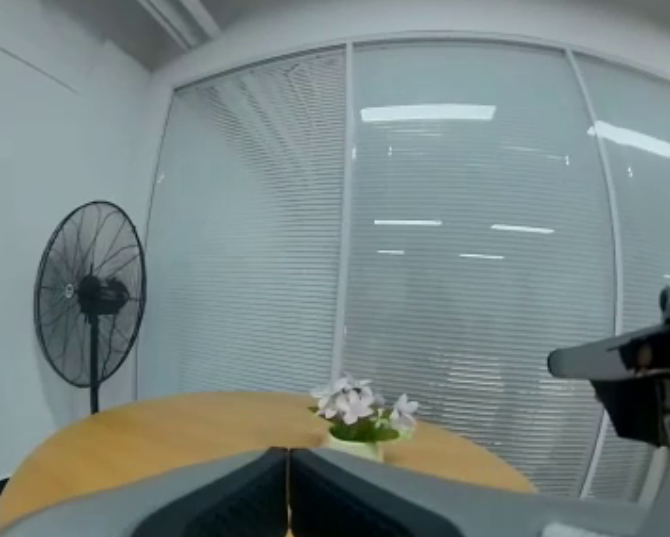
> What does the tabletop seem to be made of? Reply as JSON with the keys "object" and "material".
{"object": "tabletop", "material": "wood or wood-look laminate"}
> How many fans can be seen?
Just one
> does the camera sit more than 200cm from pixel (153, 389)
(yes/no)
no
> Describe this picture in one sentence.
A gripper reaches toward a round wooden-looking table with a small pot of pale flowers on it, in a room with a black fan and large glass panels with blinds.
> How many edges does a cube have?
Twelve edges
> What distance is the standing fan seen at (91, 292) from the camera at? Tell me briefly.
Around 88.8cm.
